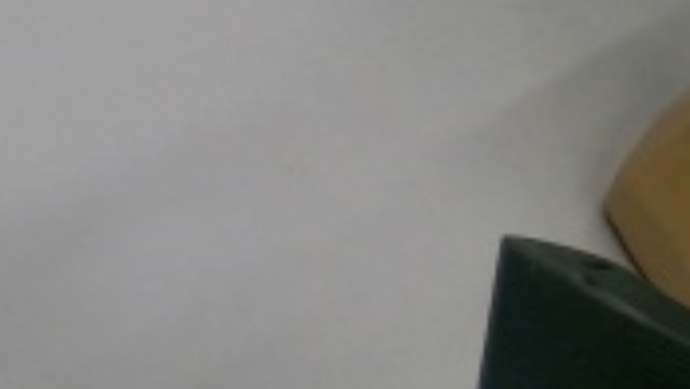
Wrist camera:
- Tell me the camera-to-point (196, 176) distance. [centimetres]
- It's roughly 21.7 centimeters from the lens.
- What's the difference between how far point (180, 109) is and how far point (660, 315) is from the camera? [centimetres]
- 13.1 centimeters behind.
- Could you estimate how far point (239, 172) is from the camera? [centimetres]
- Somewhere near 22.2 centimeters.
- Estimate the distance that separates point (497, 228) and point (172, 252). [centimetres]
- Just about 8.9 centimeters.
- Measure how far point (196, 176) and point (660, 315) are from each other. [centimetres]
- Just about 14.1 centimeters.
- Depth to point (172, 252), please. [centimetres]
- Around 20.4 centimeters.
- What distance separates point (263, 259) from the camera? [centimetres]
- Roughly 21.1 centimeters.
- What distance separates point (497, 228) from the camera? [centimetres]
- Estimated at 24.2 centimeters.
